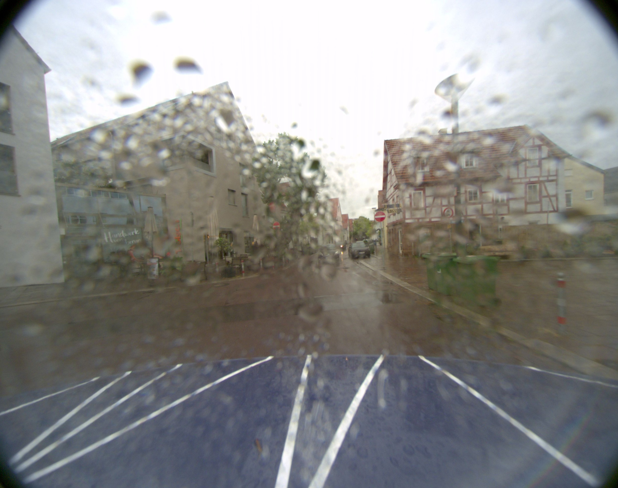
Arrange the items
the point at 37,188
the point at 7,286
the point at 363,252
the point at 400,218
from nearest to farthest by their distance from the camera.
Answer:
the point at 7,286 < the point at 37,188 < the point at 400,218 < the point at 363,252

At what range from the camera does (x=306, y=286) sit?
8122mm

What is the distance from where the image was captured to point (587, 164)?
77.7ft

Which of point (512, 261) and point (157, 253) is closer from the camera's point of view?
point (512, 261)

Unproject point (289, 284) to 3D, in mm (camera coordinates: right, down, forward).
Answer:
(-873, 1560, 8954)

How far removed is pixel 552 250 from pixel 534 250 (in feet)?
3.99

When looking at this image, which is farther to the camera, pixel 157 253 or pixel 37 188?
pixel 157 253

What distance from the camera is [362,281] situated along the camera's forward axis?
8.76m

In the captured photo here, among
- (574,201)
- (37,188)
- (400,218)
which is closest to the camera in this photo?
(37,188)

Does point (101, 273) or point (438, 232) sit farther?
point (438, 232)

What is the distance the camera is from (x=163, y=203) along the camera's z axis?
1574 cm

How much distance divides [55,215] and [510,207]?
2933 centimetres

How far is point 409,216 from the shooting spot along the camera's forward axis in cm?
1645

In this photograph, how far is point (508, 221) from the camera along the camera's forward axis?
54.8 ft

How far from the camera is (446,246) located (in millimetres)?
16209

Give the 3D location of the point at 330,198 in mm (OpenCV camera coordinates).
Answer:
(6299, -15139, 68225)

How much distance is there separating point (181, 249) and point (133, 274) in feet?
10.5

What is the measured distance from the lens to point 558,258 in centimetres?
1043

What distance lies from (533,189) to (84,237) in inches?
1198

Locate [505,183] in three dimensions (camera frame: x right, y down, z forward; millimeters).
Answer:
(14872, -4767, 16501)

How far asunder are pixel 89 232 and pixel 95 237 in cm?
37

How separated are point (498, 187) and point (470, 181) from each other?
2.97m

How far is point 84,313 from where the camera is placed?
593cm
